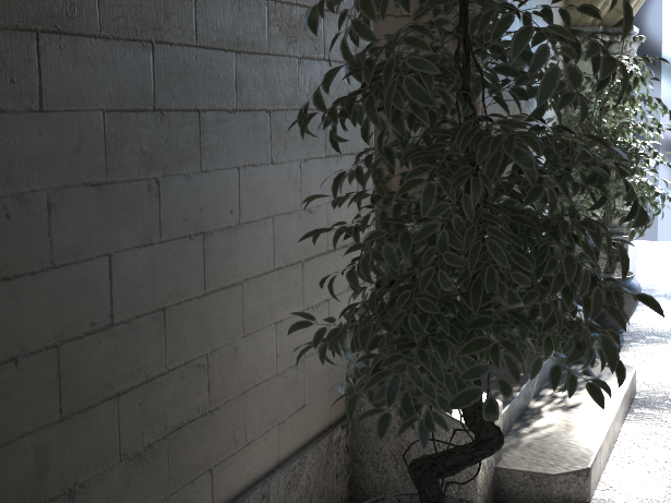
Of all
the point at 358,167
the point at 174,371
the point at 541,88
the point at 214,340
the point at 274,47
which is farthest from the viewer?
the point at 274,47

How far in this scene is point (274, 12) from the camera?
243cm

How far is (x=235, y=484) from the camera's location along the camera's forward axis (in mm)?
2347

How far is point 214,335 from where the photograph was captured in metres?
2.23

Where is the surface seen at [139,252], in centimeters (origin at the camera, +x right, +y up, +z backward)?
(-39, 0, -195)

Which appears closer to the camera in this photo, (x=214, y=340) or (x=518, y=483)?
(x=214, y=340)

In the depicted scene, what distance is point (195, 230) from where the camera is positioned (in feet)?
7.01

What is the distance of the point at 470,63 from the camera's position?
6.79 ft

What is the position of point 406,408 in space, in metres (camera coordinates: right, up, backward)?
(0.14, -0.31, -1.89)

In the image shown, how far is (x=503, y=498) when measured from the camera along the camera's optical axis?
3.02m

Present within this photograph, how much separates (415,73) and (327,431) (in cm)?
126

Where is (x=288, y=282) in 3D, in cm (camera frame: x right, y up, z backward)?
(-12, -8, -257)

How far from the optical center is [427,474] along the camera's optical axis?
2121mm

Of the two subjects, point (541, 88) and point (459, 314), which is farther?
point (459, 314)

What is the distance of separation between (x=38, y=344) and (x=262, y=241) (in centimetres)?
83

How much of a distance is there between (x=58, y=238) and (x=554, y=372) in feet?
3.33

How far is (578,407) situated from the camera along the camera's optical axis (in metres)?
3.59

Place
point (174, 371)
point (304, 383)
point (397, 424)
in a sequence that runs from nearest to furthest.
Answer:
point (174, 371)
point (304, 383)
point (397, 424)

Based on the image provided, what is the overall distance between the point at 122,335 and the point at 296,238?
2.58ft

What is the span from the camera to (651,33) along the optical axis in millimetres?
7588

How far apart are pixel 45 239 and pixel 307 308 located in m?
1.09

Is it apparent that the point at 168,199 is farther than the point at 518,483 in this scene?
No

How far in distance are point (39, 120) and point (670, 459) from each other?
8.41 ft
